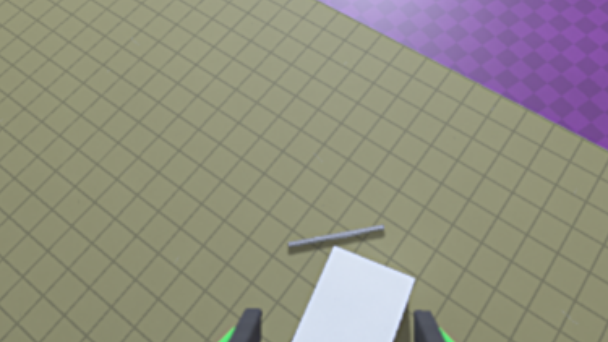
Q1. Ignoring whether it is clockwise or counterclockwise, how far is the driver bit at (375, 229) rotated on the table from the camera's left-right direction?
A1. 8 deg

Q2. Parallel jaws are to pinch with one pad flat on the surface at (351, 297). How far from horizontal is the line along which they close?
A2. 90 deg

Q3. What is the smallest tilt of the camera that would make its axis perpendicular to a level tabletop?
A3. 26 deg

